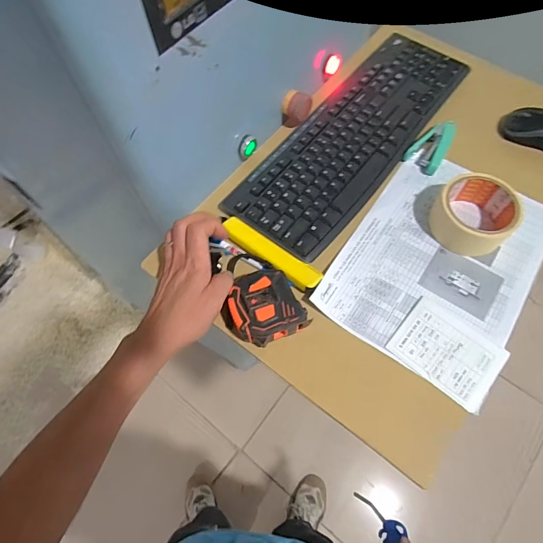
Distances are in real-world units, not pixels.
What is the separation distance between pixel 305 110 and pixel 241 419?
3.738 feet

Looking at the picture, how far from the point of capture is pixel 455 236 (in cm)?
46.7

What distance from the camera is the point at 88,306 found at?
1.551m

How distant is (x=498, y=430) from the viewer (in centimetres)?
137.0

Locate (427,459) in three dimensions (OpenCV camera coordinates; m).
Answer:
(0.588, 0.710, 1.438)

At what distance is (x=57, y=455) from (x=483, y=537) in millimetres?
1471

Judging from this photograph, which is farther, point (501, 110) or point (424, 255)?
point (501, 110)

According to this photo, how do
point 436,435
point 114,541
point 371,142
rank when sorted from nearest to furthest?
point 371,142 → point 114,541 → point 436,435

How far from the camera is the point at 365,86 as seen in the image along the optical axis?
1.883 feet

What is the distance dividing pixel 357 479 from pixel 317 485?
5.32 inches

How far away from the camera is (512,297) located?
0.444m

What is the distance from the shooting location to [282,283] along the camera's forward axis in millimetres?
417

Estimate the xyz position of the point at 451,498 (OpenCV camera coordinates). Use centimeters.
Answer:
(63.3, 79.9, 134.2)

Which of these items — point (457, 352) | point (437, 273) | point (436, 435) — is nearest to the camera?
point (457, 352)

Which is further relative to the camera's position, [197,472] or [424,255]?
[197,472]

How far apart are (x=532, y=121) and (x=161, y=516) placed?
146.7cm

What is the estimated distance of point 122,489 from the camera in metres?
1.275

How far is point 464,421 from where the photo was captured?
1.419 metres

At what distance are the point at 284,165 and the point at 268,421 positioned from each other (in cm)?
108.1

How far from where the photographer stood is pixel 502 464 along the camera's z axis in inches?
52.62

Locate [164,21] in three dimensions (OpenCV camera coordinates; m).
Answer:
(-0.088, -0.204, 0.312)

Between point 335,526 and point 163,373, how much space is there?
2.526 ft

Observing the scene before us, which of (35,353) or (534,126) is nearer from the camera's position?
(534,126)
